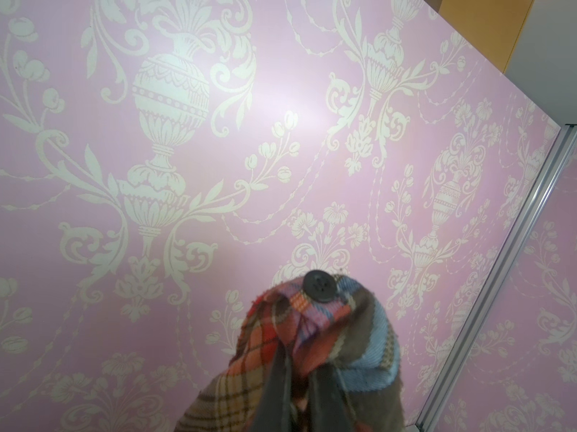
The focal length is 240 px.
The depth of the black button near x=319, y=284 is 0.088 metres.
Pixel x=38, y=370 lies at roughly 0.337 metres from the camera.
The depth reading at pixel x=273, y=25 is 0.312 metres.
